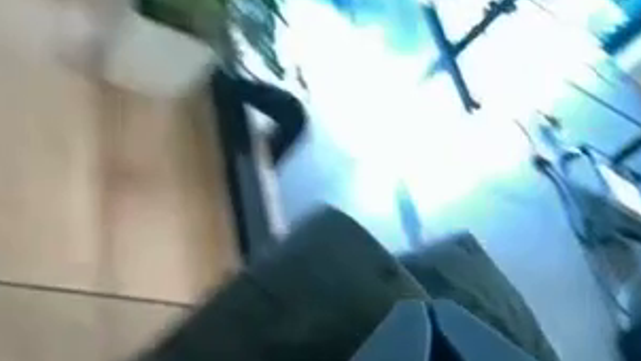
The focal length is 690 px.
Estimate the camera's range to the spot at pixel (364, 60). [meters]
That's 2.854 meters.

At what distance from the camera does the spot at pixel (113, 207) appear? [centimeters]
The camera is 42.5 centimeters from the spot at pixel (113, 207).

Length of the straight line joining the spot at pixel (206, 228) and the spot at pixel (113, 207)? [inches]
approx 2.5 inches

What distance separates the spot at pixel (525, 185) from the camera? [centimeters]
Close to 311.2 centimeters.

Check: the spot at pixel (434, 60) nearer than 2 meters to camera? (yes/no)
no

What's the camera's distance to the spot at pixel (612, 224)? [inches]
Around 128.5 inches.

